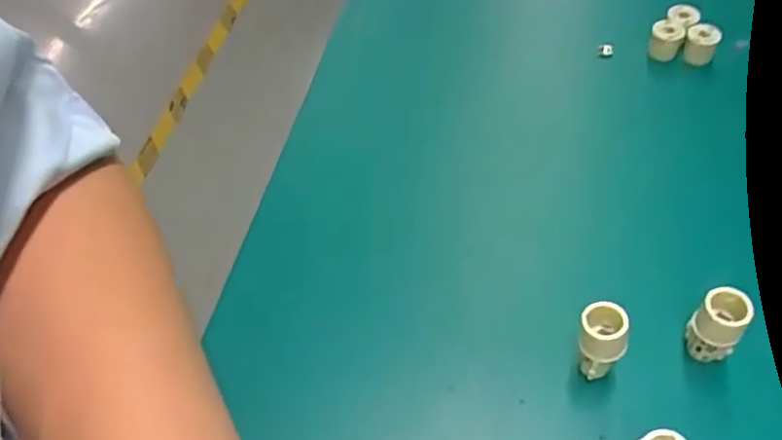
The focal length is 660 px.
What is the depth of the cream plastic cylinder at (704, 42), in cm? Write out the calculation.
Endpoints: (702, 23), (702, 66)
Actual size ≈ 2.8 cm
Apparent size = 66 − 23 = 43 px
Depth = focal length × actual size ÷ apparent size = 660 × 2.8 ÷ 43 = 43.0 cm
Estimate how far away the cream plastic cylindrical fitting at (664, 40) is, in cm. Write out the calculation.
Endpoints: (666, 18), (666, 62)
Actual size ≈ 2.8 cm
Apparent size = 62 − 18 = 44 px
Depth = focal length × actual size ÷ apparent size = 660 × 2.8 ÷ 44 = 42.0 cm
